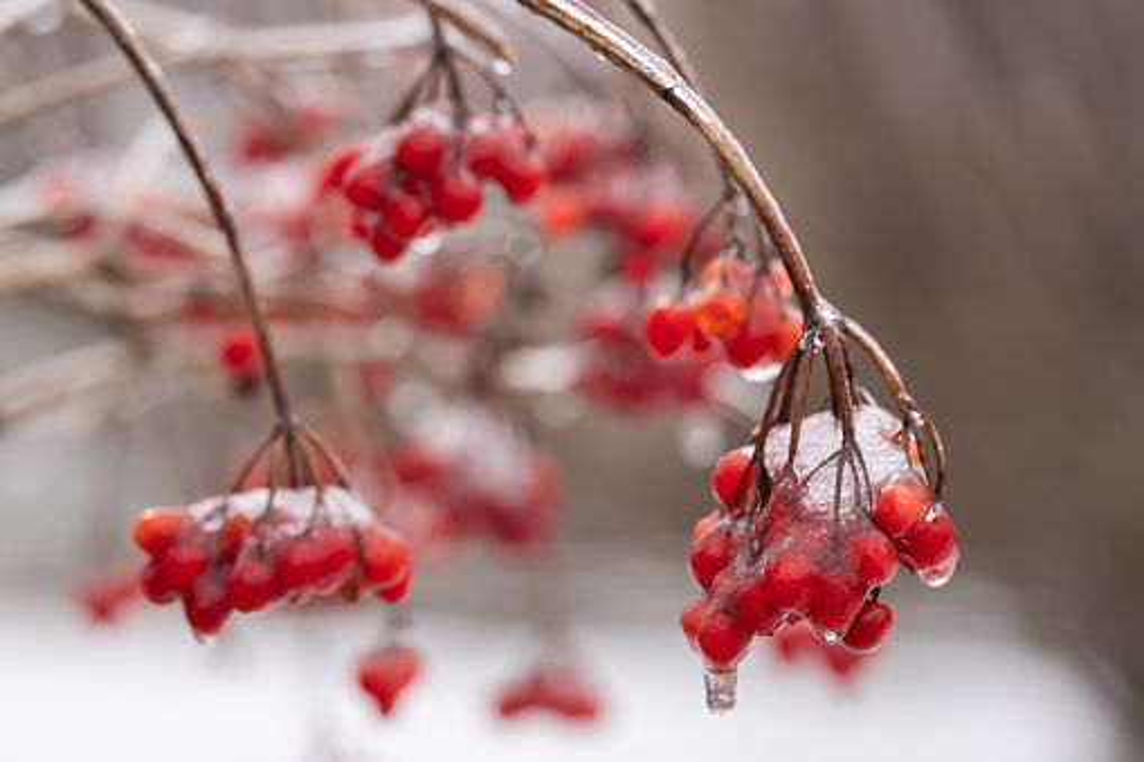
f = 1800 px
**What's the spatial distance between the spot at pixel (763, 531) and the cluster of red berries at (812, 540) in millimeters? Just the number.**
8

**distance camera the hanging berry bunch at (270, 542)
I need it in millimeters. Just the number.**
313

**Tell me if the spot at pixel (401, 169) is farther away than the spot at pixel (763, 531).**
Yes.

